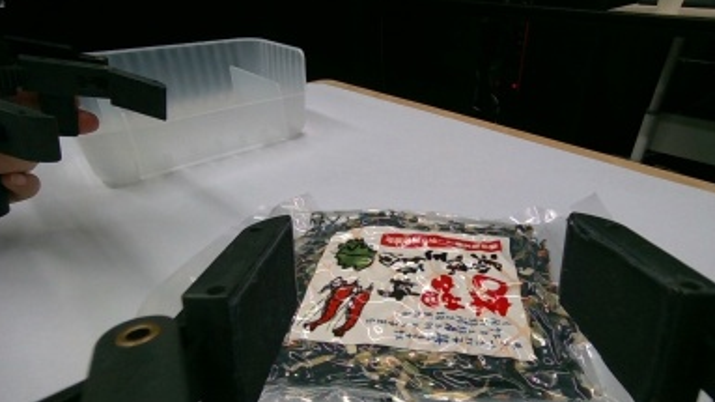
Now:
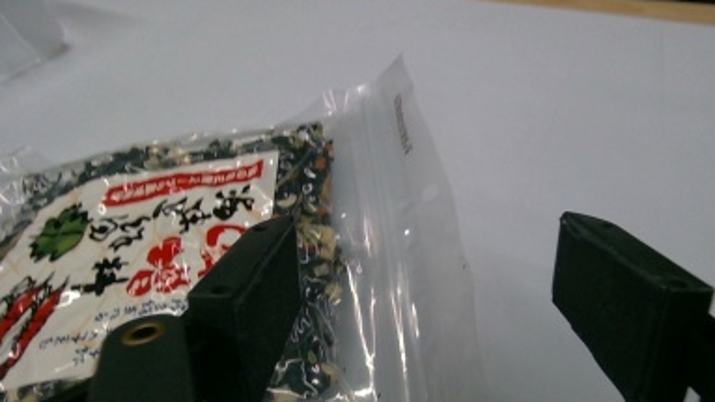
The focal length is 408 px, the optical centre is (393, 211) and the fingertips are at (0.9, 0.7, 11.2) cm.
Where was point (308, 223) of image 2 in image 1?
[545, 290]
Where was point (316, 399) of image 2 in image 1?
out of view
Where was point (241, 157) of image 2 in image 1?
[480, 236]
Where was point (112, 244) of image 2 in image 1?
[399, 269]
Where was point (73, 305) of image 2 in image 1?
[381, 302]
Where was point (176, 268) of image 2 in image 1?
[453, 296]
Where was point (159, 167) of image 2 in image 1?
[416, 228]
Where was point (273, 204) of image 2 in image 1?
[516, 271]
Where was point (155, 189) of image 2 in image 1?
[420, 242]
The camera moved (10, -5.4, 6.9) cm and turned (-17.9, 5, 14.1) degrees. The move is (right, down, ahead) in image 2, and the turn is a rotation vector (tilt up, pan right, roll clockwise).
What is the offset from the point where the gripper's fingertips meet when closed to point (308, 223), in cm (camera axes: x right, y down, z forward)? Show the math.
Match in image 1: (545, 290)
Lens distortion: small
Corrected for the turn = (545, 290) rotated by (17.9, -5, -14.1) degrees = (505, 128)
Parallax in x = 505 - 308 = 197 px
Pixels from centre = 505 - 393 = 112 px
Depth = (focal length * move right - pixels from centre * move ahead) / parallax = (408 * 10 - 112 * 6.9) / 197 = (4080 - 772.8) / 197 = 3307.2 / 197 = 16.8 cm
Right of the camera = (x - centre x) * depth / focal length = (308 - 393) * 16.8 / 408 = -3.5 cm
Down from the camera = (y - centre y) * depth / focal length = (223 - 211) * 16.8 / 408 = 0.5 cm
From the fingertips = (right, down, depth) - fingertips = (-3.5, 0.5, 16.8) - (0.9, 0.7, 11.2) = (-4.4, -0.2, 5.6) cm
Is that point where the fingertips would close? no
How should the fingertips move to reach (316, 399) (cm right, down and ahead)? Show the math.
Match in image 1: out of view, so can't triangulate
Depth by eye ~ 12.5 cm
Right of the camera = (x - centre x) * depth / focal length = (316 - 393) * 12.5 / 408 = -2.4 cm
Down from the camera = (y - centre y) * depth / focal length = (399 - 211) * 12.5 / 408 = 5.8 cm
From the fingertips = (right, down, depth) - fingertips = (-2.4, 5.8, 12.5) - (0.9, 0.7, 11.2) = (-3.3, 5.1, 1.3) cm
Is that point where the fingertips would close? no
